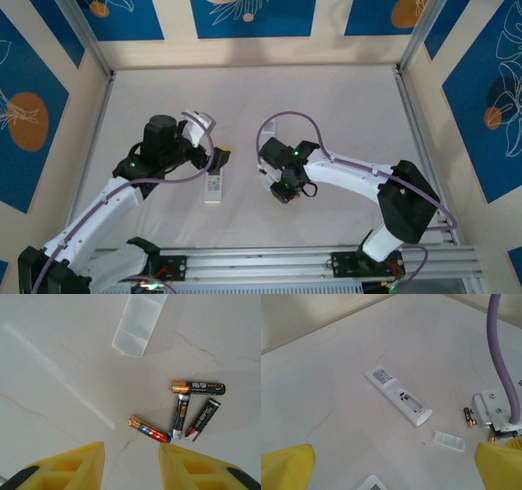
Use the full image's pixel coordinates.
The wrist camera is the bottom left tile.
Project the fingertip-to-loose cover near x=138, y=322 vector onto the approach axis: how long is it?
approximately 2.4 inches
From the wrist cam's point of view, where is the loose cover near x=138, y=322 relative to the gripper's aim, horizontally and vertically?
right: 0.2 inches and up: 2.6 inches
